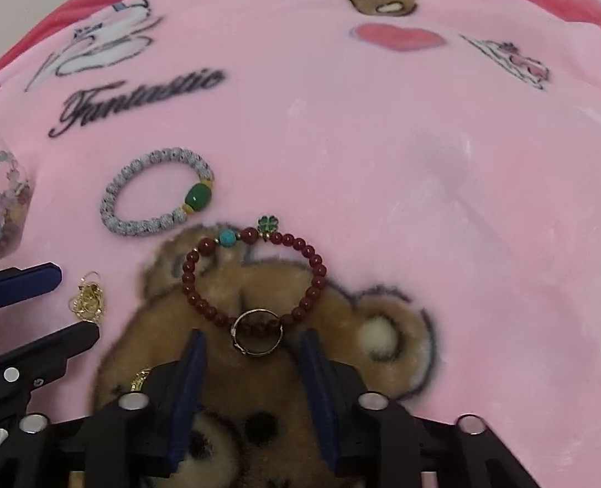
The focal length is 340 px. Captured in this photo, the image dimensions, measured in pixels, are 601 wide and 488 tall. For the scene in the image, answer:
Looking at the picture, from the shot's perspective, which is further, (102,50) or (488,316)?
(102,50)

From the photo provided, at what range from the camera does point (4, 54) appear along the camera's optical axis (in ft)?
1.26

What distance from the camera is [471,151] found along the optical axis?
6.73 inches

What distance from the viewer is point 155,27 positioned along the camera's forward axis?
0.29 m

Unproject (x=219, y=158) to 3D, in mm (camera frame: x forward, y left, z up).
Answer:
(185, 45, 49)

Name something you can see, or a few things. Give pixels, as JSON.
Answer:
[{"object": "gold ring", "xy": [257, 330]}, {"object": "dark red bead bracelet", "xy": [254, 283]}]

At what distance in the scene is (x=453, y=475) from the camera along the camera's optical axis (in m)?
0.06

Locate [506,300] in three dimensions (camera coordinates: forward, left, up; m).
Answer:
(0.126, -0.090, -0.023)

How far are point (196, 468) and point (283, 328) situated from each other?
0.211 ft

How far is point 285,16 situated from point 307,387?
12.92 inches

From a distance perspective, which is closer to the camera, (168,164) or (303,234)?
(303,234)

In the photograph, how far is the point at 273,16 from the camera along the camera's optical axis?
0.29m

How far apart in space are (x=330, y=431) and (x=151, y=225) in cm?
13.5

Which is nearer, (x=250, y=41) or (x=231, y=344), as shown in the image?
(x=231, y=344)

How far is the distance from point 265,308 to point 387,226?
0.07m

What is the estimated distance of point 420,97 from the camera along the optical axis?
7.72 inches

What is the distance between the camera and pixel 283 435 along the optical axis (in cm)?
10.6

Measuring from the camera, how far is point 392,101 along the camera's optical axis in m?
0.20
